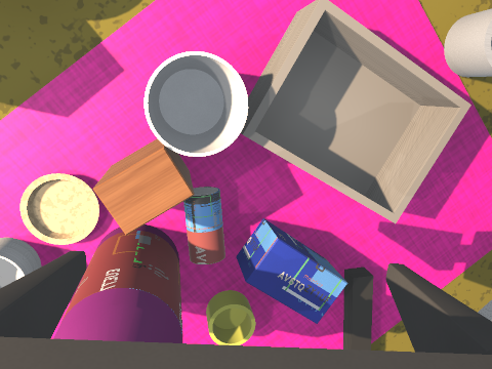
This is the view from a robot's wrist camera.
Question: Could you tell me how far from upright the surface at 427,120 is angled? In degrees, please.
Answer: 0°.

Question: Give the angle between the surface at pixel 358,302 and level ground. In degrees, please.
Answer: 2°.

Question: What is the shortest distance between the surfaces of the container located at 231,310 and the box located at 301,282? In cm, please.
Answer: 2 centimetres.

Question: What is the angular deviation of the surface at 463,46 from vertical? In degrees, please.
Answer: 1°.

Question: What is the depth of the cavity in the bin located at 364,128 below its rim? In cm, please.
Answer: 4 centimetres.

